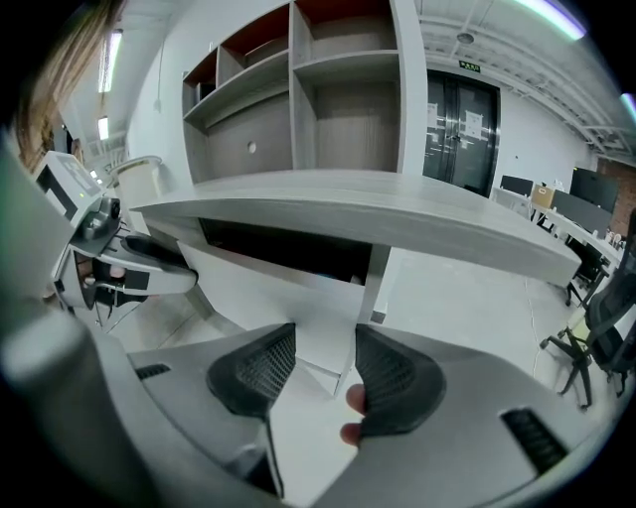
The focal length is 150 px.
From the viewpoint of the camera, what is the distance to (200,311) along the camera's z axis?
68.0 cm

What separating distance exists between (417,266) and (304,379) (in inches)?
45.57

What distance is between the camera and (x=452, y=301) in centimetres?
79.2

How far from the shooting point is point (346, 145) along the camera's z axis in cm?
38.5

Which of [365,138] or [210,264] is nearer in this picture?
[210,264]

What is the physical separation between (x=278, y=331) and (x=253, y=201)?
83mm

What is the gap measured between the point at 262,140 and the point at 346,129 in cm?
32.4

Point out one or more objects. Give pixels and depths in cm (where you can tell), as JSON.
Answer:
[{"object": "pale floor", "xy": [467, 297]}, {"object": "drawer", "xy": [276, 289], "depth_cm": 10.3}]

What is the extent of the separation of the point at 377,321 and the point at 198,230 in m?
0.829

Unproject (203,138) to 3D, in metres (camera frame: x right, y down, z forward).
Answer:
(-0.581, -0.558, 0.512)

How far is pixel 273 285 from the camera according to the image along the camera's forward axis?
0.337 feet

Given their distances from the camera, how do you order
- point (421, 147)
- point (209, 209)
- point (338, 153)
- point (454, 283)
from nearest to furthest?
point (209, 209), point (421, 147), point (338, 153), point (454, 283)

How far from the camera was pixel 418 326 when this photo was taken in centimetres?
68.9

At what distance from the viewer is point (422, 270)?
1086 mm

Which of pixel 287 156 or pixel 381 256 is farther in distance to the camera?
pixel 287 156

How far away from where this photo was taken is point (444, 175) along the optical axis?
2.082m

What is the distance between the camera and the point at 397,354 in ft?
0.200

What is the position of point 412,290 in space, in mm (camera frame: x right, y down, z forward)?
(621, 261, 921)
